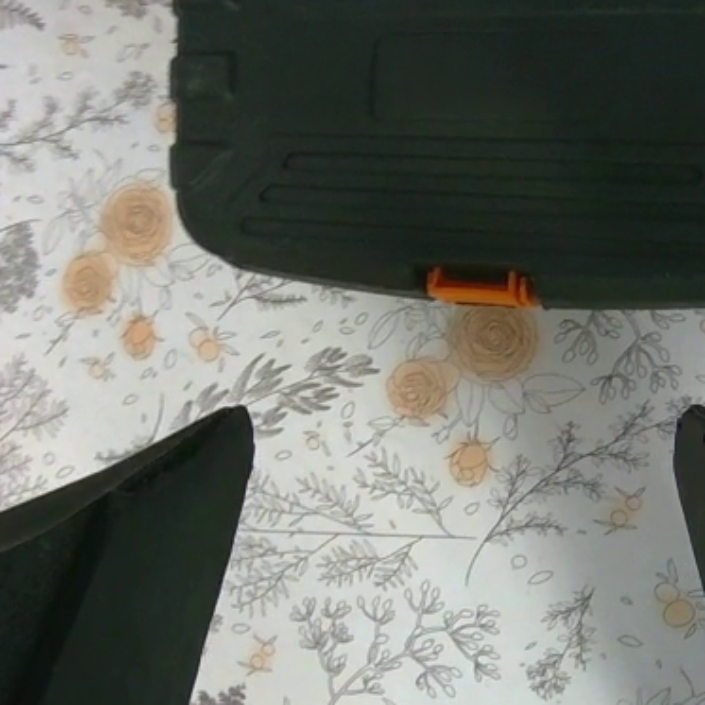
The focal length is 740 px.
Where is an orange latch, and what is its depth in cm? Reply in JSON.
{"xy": [509, 292], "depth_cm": 25.3}
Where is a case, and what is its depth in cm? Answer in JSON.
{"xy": [584, 89], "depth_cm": 23.7}
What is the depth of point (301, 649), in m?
0.348
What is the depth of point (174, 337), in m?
0.353
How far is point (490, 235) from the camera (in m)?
0.248
